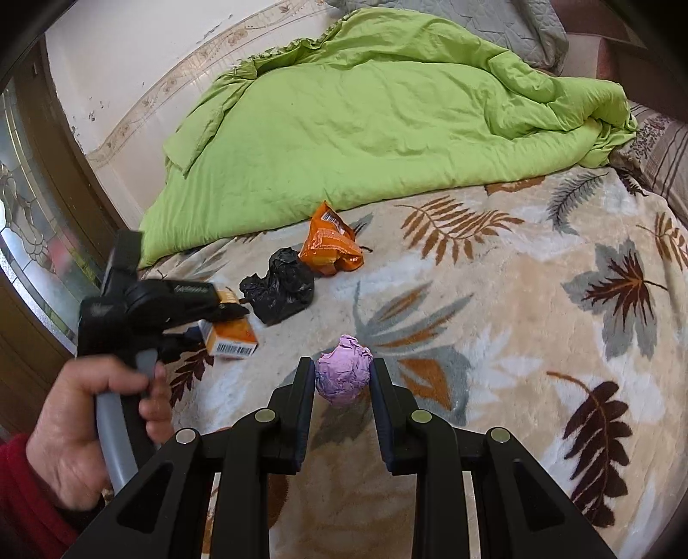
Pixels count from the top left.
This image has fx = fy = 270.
So how far away from us is the orange snack wrapper near (x=328, y=247) in this picture, in m? No need to be exact. Answer in JSON. -> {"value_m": 0.26}
I want to know how far the crumpled pink paper ball near (x=344, y=375) is from the lime-green duvet near (x=366, y=120). In m, please. No need to be exact. Answer in JSON. -> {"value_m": 0.45}
Estimate the real-world distance between the orange snack wrapper near (x=328, y=247) and the surface at (x=216, y=414). In m, please. No need to be exact. Answer in JSON. -> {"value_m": 0.20}
Which one is less deep in the scene, the lime-green duvet near (x=366, y=120) or the crumpled pink paper ball near (x=344, y=375)? Answer in JSON. -> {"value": "crumpled pink paper ball"}
In three-dimensional space, how far apart are the surface at (x=393, y=289) and the surface at (x=463, y=242), in m? No need to be exact. Answer in JSON. -> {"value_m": 0.10}
